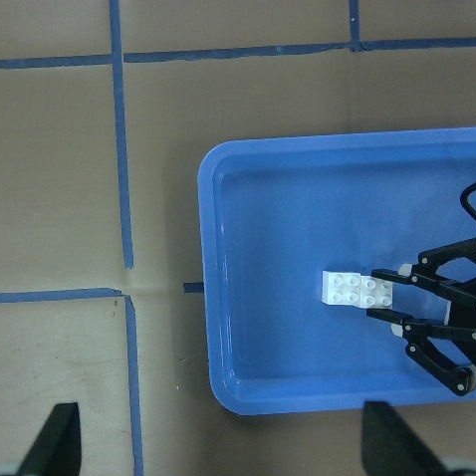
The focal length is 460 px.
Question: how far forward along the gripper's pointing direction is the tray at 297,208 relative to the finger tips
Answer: 12.7 in

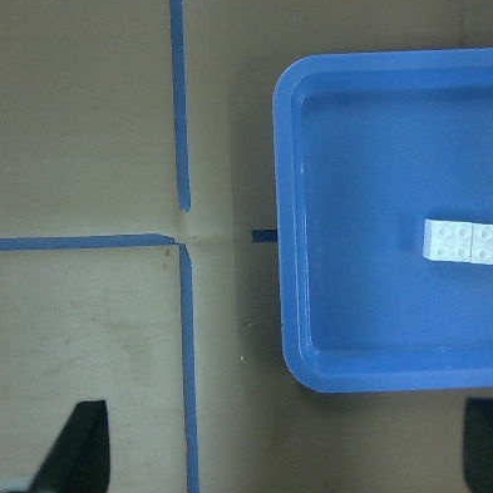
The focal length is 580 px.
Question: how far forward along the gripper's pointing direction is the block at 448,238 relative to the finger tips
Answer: 12.0 in

